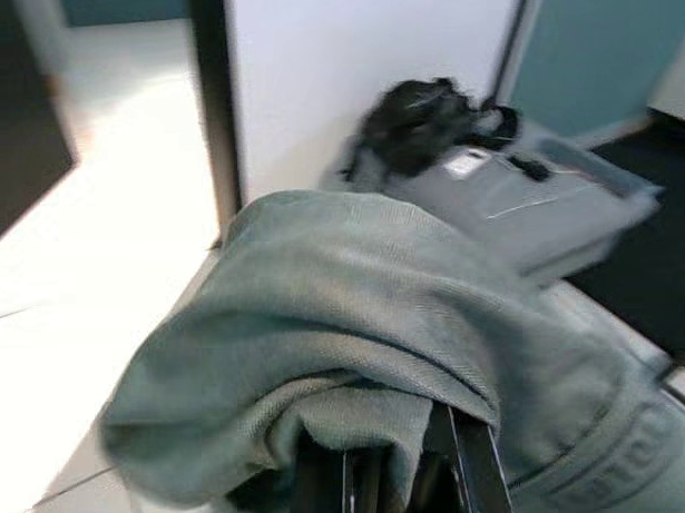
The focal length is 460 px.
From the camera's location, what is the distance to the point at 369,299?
0.07 meters

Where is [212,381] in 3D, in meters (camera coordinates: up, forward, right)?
(-0.023, 0.084, -0.024)

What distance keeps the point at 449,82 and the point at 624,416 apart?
104.5 centimetres

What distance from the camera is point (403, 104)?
3.189 feet

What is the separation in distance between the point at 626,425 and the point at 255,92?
93.3cm

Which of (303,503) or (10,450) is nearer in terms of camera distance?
(303,503)

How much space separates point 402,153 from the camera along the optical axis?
0.94 m

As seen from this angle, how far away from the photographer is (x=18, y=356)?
100.1 cm

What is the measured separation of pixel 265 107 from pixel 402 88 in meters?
0.30

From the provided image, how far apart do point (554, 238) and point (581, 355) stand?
0.87 meters

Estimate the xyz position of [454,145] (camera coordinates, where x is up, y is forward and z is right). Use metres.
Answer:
(0.258, 1.053, 0.259)

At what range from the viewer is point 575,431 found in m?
0.10

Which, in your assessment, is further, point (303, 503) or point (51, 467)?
point (51, 467)

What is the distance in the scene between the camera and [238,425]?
0.255 feet

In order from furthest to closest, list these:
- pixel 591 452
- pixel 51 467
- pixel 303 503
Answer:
pixel 51 467, pixel 591 452, pixel 303 503

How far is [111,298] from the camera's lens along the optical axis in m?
1.14

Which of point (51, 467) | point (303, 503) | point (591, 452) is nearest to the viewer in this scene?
point (303, 503)

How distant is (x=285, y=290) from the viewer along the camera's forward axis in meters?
0.08

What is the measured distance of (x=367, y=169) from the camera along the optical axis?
106.2 centimetres

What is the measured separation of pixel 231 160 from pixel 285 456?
3.219ft

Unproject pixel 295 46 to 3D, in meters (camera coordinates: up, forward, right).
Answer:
(0.418, 0.908, -0.093)

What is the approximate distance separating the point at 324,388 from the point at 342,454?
1.0cm

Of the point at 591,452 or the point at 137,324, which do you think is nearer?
the point at 591,452
